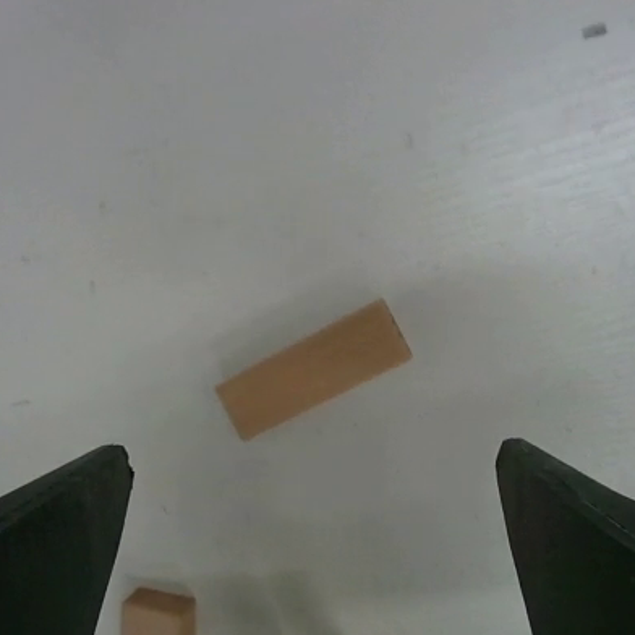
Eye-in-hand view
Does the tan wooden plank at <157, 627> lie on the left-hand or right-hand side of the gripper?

Left

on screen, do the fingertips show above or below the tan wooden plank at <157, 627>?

Above

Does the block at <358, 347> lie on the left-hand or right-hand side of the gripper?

Right

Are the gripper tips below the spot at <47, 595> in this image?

No

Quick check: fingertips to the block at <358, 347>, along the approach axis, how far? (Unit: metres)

0.08 m

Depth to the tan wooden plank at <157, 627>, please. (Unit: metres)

0.28 m

